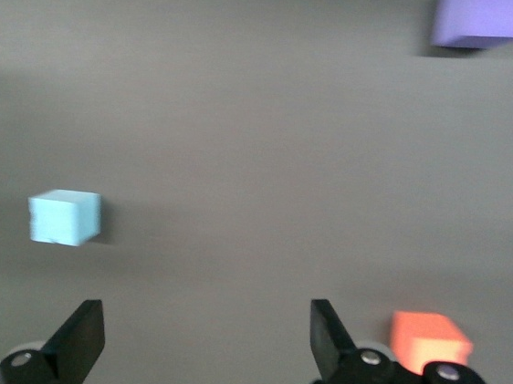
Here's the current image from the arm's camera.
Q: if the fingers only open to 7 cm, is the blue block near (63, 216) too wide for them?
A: Yes
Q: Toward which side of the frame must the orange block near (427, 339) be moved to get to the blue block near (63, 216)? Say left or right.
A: Left
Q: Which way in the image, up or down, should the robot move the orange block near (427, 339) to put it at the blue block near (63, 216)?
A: Up
